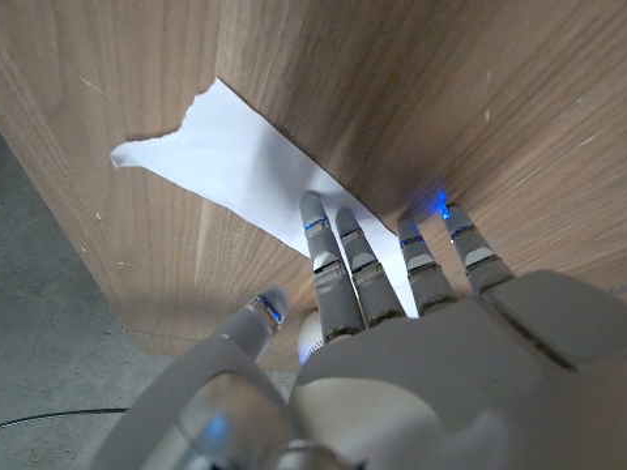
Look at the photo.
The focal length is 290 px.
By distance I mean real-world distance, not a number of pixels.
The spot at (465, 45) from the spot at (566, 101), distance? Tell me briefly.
Just about 4.4 centimetres.
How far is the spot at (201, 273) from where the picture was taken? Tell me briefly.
About 22.8 centimetres.
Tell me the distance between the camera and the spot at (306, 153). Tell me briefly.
Approximately 13.1 centimetres.
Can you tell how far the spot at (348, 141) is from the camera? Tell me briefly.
The camera is 12.3 centimetres from the spot at (348, 141).
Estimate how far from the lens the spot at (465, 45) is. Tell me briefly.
It's about 9.1 centimetres away.
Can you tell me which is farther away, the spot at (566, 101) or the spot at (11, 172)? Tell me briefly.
That would be the spot at (11, 172).
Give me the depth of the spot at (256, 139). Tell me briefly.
Looks like 12.9 centimetres.
